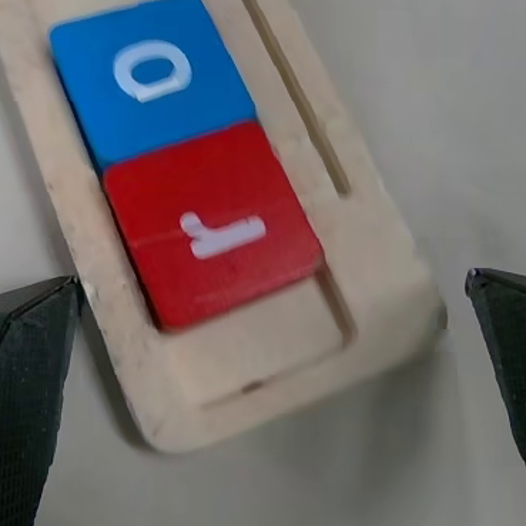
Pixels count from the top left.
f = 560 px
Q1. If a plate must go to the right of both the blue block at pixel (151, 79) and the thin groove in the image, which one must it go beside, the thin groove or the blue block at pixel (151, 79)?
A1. The thin groove

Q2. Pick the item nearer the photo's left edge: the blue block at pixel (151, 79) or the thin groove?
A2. The blue block

